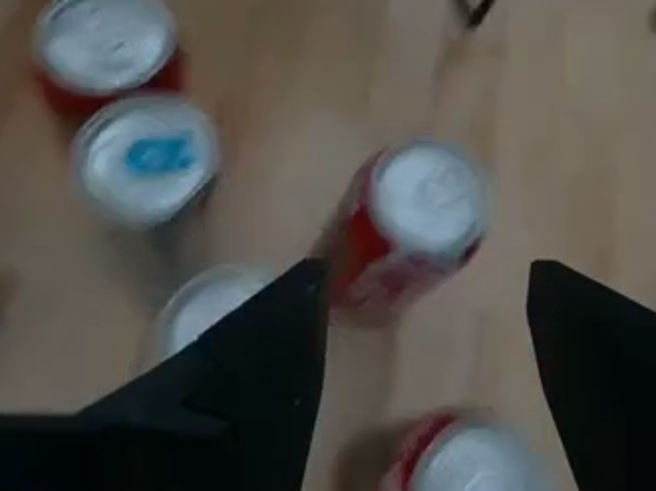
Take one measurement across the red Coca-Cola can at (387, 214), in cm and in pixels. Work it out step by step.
Real size ≈ 6.0 cm
Opposite edges: (357, 173), (438, 284)
Size in pixels = √((438 - 357)² + (284 - 173)²) = 137 px
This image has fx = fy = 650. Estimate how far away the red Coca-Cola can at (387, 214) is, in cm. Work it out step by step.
Distance = focal length · real size / size in pixels = 650 · 6.0 / 137 = 28.5 cm
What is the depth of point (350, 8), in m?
0.465
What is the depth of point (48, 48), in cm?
26.2
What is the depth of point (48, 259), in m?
0.345
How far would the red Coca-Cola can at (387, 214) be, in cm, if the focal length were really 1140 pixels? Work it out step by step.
Distance = focal length · real size / size in pixels = 1140 · 6.0 / 137 = 49.9 cm
